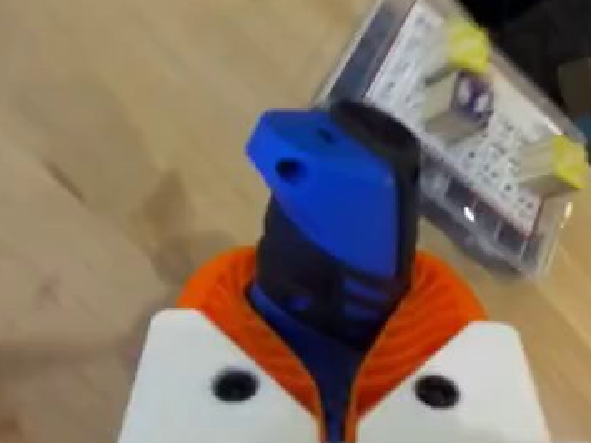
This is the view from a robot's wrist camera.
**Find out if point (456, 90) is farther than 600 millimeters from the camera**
No

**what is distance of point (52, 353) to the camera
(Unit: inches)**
11.6 inches

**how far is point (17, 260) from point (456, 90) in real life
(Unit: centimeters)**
27.5 centimeters

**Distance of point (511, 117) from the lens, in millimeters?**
457 millimeters

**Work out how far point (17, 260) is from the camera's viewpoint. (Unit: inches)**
11.6 inches

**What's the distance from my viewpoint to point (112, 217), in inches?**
12.7 inches

